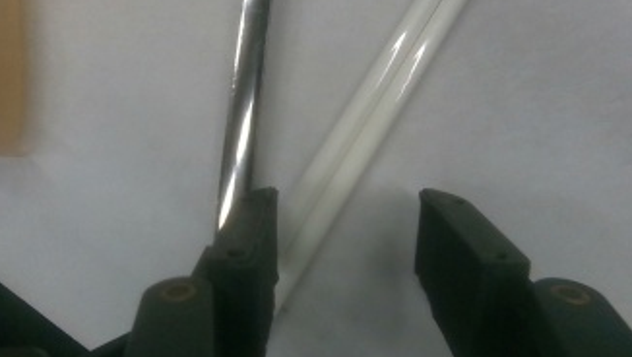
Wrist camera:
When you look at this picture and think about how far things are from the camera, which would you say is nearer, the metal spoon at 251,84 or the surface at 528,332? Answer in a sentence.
Between the metal spoon at 251,84 and the surface at 528,332, the lens is nearest to the surface at 528,332.
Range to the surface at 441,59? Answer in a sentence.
Relative to the camera, the surface at 441,59 sits at a depth of 112mm.
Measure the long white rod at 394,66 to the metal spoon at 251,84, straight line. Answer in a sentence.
The estimated distance from the metal spoon at 251,84 to the long white rod at 394,66 is 38mm.
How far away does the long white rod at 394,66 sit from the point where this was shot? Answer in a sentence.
The distance from the camera to the long white rod at 394,66 is 112mm.
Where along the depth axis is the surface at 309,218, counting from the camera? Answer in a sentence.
Relative to the camera, the surface at 309,218 sits at a depth of 116mm.
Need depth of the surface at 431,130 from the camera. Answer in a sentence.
Relative to the camera, the surface at 431,130 sits at a depth of 113mm.
